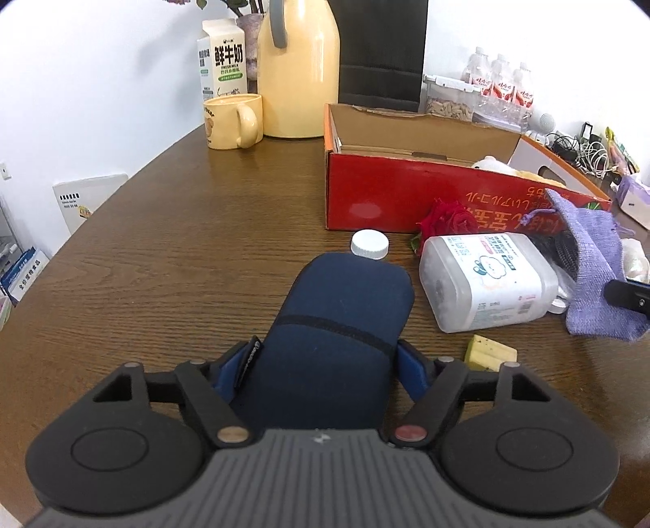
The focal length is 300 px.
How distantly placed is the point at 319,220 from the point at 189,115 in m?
0.632

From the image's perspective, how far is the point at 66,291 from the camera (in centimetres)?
19.3

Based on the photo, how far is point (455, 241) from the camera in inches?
7.20

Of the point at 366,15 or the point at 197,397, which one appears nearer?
the point at 197,397

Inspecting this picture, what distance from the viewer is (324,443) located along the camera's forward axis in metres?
0.057

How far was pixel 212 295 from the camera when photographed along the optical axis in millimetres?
199

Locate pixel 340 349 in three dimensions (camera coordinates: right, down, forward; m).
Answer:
(0.008, 0.034, 0.130)

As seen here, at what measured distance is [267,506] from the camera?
39 mm

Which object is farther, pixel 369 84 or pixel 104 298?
pixel 369 84

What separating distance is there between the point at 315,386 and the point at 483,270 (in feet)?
0.380

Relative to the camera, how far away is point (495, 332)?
0.580 feet

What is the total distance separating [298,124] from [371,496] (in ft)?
1.608

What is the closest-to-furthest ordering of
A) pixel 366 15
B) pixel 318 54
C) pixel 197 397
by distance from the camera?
pixel 197 397
pixel 318 54
pixel 366 15

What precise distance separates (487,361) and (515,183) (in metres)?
0.159

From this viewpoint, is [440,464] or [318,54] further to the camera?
[318,54]

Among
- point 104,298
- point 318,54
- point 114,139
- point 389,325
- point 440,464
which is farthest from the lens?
point 114,139

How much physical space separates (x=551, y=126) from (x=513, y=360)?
73.4cm

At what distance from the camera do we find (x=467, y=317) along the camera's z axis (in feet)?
0.519

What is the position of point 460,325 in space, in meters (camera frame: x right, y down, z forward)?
(0.081, 0.032, 0.164)

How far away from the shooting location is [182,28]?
49.9 cm

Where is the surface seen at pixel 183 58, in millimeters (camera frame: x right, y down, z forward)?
(-345, -528, 555)

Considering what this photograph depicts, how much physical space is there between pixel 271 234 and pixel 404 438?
0.217m

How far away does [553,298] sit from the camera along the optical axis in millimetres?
157
